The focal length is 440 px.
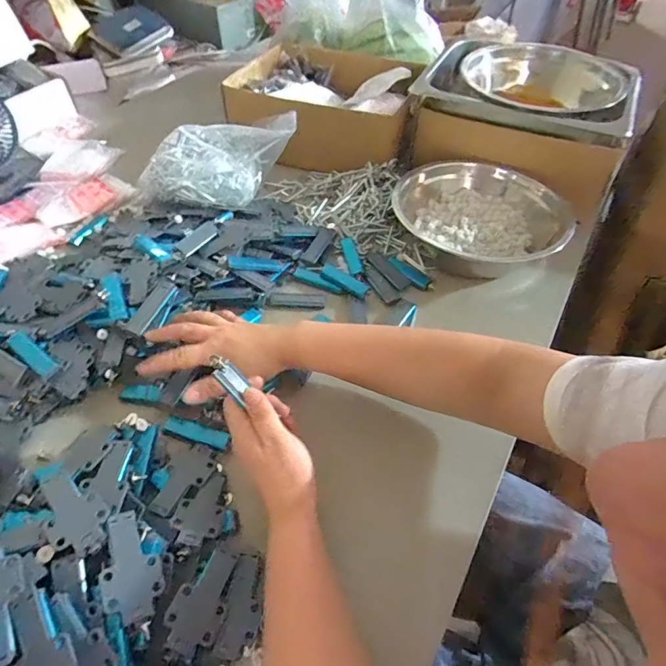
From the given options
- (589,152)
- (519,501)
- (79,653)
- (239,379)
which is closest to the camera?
(79,653)

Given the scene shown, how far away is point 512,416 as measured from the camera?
38.9 centimetres

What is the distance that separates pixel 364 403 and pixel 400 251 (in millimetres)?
271

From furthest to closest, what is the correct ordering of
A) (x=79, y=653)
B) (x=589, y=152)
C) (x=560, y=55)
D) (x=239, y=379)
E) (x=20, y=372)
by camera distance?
1. (x=560, y=55)
2. (x=589, y=152)
3. (x=20, y=372)
4. (x=239, y=379)
5. (x=79, y=653)

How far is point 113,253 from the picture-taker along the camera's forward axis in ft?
1.992

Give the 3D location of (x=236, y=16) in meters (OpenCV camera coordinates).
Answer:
(-0.288, -0.950, 1.324)

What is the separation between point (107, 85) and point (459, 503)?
47.23 inches

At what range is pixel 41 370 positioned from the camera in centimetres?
47.5

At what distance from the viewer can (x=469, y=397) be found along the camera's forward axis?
403 mm

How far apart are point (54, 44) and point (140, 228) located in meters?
0.773

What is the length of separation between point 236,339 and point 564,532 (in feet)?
1.480

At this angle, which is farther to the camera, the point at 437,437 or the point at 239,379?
the point at 437,437

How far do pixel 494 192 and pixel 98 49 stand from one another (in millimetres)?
1023

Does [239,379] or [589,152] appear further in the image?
[589,152]

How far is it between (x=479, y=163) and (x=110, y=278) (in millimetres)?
577

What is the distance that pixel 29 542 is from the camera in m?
0.336

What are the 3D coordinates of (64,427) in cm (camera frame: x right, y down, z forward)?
(-29.0, 10.2, 47.7)

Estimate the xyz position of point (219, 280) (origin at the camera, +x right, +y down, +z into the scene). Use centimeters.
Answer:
(-15.0, -7.0, 58.2)

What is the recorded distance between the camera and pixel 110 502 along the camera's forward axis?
14.38 inches

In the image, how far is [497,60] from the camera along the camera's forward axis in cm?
78.1

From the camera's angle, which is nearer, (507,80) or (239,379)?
(239,379)

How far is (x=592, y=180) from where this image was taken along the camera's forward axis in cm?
70.9

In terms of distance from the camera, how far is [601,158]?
0.672 m
